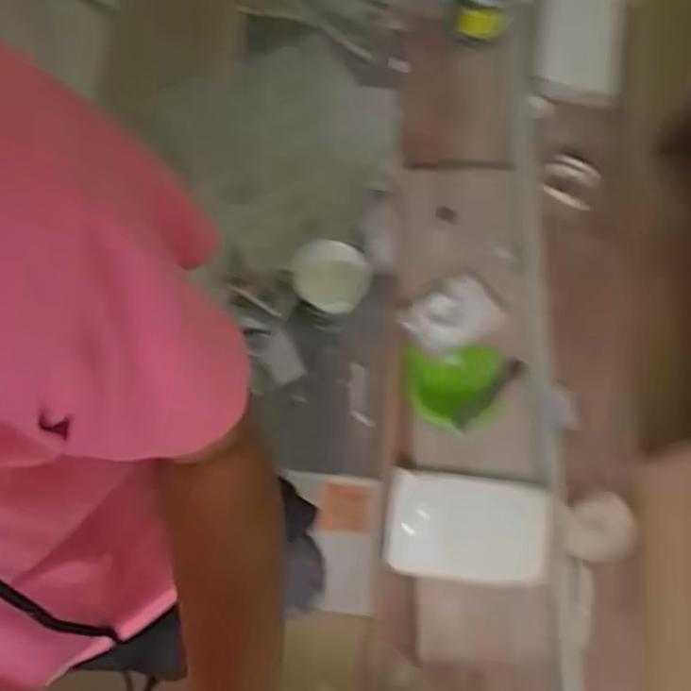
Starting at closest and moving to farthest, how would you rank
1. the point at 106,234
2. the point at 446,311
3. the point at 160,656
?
the point at 106,234 → the point at 160,656 → the point at 446,311

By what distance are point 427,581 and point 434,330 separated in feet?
2.085

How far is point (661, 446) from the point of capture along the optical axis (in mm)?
1687

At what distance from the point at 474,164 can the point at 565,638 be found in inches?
52.71

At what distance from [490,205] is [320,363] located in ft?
2.099

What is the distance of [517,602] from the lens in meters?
1.603

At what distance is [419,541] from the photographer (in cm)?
168.0

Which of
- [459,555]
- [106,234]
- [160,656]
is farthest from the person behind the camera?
[459,555]

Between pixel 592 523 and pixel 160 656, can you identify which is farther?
pixel 592 523

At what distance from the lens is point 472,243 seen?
6.067 ft

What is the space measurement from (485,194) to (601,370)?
0.581 meters

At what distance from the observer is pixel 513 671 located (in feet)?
5.101

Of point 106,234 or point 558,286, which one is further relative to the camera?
point 558,286

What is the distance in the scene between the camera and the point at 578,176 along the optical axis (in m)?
1.975

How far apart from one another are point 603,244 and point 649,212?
0.478ft

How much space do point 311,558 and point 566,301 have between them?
3.473ft

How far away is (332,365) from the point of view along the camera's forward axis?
6.036 feet

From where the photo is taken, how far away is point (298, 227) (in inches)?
75.07

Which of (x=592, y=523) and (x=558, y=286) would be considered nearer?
(x=592, y=523)

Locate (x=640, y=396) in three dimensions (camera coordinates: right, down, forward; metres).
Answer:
(0.780, 0.136, 1.806)

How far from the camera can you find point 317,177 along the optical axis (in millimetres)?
1888

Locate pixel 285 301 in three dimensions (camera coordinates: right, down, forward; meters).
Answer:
(-0.162, -0.118, 1.843)

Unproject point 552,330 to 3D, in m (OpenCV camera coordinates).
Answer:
(0.571, -0.040, 1.882)
